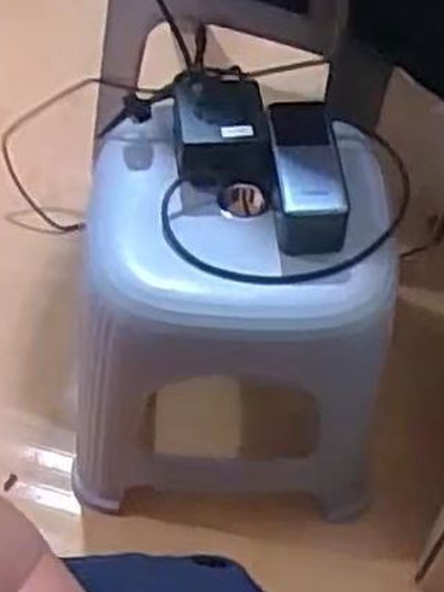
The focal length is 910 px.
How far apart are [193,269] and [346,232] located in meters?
0.122

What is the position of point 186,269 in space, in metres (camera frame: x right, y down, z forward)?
(-0.027, -0.020, 0.694)

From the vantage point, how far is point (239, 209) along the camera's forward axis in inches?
29.66

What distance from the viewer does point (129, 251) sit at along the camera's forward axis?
723mm

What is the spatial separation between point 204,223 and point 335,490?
0.301 meters

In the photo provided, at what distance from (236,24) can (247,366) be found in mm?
347

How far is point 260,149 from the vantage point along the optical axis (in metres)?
0.714

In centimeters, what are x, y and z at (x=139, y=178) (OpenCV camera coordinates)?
(-6.6, -9.4, 73.1)

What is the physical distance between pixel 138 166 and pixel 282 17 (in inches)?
8.79

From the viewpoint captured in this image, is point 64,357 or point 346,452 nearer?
point 346,452

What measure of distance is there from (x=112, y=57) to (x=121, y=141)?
0.736ft

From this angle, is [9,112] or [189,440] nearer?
[189,440]

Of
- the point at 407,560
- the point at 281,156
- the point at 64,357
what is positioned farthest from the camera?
the point at 64,357

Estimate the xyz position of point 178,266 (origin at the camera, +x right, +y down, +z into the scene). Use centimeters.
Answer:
(-3.4, -2.3, 69.8)

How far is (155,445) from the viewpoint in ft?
2.550

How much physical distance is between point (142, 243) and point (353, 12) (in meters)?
0.303

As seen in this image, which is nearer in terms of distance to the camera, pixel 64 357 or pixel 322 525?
pixel 322 525

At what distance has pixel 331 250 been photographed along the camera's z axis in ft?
2.277

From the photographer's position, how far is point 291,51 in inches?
34.26

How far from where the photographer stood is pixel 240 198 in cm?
74.6

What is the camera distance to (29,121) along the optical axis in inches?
40.41

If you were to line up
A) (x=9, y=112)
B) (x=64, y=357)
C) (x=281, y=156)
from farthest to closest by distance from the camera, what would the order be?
(x=9, y=112) → (x=64, y=357) → (x=281, y=156)

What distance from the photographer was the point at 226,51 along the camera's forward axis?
0.901 meters
